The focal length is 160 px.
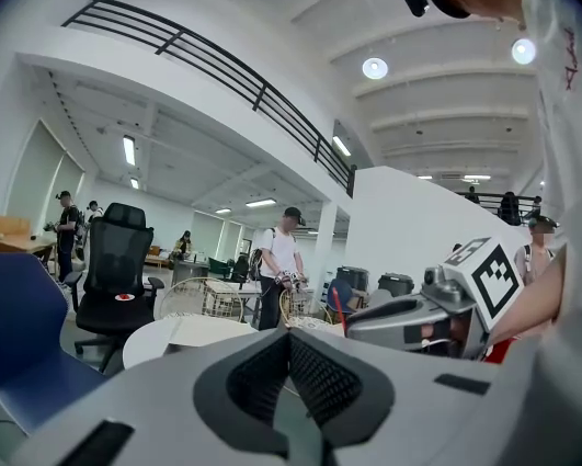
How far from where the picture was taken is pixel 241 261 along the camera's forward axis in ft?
14.187

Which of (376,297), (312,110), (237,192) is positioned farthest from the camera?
(237,192)

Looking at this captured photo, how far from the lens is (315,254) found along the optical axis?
3422 millimetres

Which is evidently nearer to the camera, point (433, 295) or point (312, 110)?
point (433, 295)

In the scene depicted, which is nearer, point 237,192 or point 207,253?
point 237,192

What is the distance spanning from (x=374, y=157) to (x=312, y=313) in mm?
5650

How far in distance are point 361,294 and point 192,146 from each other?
387.5 centimetres

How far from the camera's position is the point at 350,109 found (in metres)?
4.114

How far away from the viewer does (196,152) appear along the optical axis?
2.757m

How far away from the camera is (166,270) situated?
4.474 m

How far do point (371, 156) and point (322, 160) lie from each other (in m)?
2.955

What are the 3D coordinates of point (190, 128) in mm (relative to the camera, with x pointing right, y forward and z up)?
(-1514, 2092, 1618)

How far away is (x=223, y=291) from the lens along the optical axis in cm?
181.4

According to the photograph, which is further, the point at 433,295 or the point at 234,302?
the point at 234,302

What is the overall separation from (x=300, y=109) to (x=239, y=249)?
16.720 feet

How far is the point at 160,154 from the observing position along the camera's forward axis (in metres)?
2.765

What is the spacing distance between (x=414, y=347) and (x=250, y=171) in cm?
343.2

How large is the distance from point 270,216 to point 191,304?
12.755ft

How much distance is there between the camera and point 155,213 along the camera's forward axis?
189.42 inches

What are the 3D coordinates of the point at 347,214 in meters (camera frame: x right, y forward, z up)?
(1.397, 3.957, 0.470)

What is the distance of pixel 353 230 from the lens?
3.887 m

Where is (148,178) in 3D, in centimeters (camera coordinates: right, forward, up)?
(-420.1, 392.7, 171.9)

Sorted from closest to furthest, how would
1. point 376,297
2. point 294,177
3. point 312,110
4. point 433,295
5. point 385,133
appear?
point 433,295, point 376,297, point 294,177, point 312,110, point 385,133
